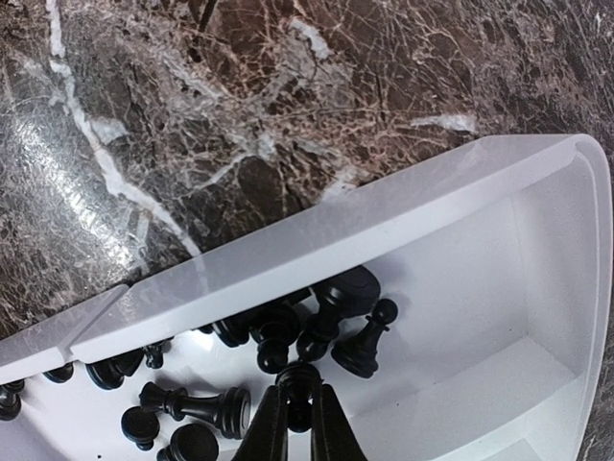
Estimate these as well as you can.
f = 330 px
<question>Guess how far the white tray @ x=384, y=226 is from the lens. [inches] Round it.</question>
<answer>2 inches</answer>
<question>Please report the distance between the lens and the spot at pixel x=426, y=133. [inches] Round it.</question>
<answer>4 inches</answer>
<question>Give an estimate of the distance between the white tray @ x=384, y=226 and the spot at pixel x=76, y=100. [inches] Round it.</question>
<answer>4 inches</answer>
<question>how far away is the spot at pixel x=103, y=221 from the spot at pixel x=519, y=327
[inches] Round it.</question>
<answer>6 inches</answer>
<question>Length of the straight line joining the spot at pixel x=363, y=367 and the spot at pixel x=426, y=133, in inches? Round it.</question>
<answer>3 inches</answer>
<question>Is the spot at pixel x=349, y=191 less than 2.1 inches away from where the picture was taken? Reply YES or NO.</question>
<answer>NO</answer>
